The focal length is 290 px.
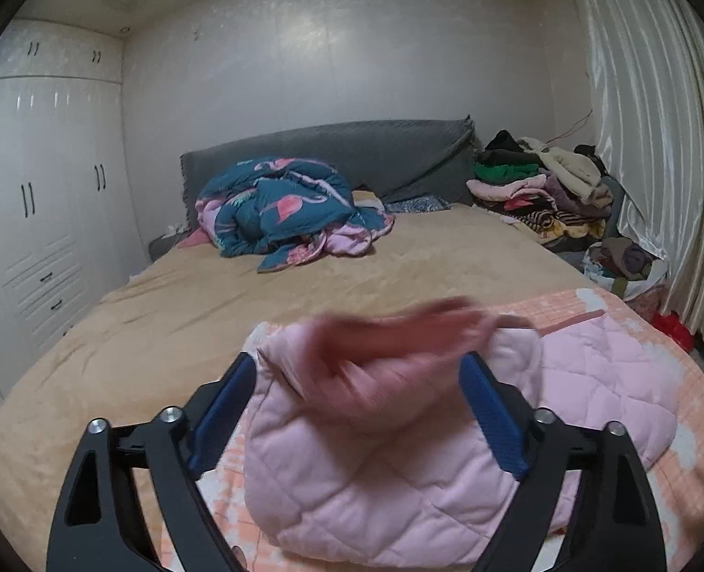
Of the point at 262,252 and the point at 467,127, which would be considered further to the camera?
the point at 467,127

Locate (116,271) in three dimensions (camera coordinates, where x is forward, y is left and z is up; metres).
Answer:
(1.860, 2.017, 0.110)

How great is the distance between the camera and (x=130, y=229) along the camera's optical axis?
6.727ft

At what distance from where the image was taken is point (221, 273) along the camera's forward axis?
107.1 centimetres

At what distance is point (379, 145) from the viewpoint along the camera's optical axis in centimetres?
178.1

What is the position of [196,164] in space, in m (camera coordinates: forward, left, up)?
(1.791, 1.164, 0.903)

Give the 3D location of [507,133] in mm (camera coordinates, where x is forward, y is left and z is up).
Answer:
(1540, -1047, 1024)

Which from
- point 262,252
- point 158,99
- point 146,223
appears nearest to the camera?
point 262,252

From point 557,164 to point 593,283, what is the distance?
1.11 meters

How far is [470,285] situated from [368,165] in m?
1.33

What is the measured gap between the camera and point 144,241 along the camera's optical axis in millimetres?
2201

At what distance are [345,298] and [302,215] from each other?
0.46 meters

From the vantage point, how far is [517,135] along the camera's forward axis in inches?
72.01

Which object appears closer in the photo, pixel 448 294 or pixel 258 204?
pixel 448 294

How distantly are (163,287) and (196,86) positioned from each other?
71.60 inches

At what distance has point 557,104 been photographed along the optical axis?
5.351 ft

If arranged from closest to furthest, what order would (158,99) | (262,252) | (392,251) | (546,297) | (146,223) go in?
1. (546,297)
2. (392,251)
3. (262,252)
4. (158,99)
5. (146,223)

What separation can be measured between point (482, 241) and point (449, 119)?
4.345ft

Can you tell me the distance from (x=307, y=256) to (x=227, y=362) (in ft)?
1.89

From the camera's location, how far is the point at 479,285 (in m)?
0.77

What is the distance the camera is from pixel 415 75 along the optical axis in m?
1.71

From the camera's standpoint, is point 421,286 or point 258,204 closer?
point 421,286

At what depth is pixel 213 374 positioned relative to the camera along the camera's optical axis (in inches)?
20.44
